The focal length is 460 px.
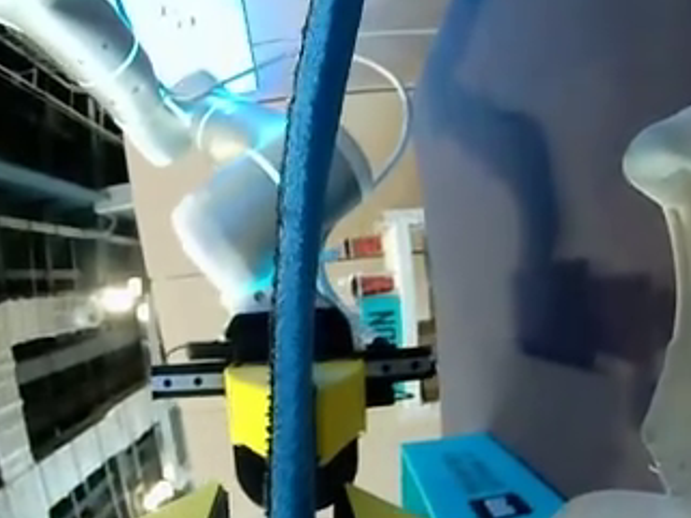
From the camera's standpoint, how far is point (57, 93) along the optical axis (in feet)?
19.49

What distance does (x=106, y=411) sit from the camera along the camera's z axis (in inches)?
240.43

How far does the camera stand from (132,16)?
1587 mm

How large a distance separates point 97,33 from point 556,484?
0.69m

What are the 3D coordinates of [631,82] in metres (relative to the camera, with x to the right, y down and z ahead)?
(0.207, -0.130, 0.262)

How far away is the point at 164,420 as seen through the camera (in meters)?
7.32

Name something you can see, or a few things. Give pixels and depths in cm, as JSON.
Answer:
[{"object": "edge-on insole", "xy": [298, 325], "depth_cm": 8.5}]

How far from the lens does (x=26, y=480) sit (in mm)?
3973

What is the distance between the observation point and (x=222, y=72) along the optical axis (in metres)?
1.80

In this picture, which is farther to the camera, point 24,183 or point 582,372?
point 24,183

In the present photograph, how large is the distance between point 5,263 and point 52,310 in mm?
1038

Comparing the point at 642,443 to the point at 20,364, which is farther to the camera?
the point at 20,364

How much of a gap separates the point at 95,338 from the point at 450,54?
731.4cm

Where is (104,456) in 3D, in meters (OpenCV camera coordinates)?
(-3.589, 2.942, 5.684)

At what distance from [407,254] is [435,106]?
0.97 metres

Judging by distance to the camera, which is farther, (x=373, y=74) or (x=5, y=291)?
(x=5, y=291)

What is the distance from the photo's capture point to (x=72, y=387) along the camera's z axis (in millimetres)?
5687

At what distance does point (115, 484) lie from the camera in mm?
5955
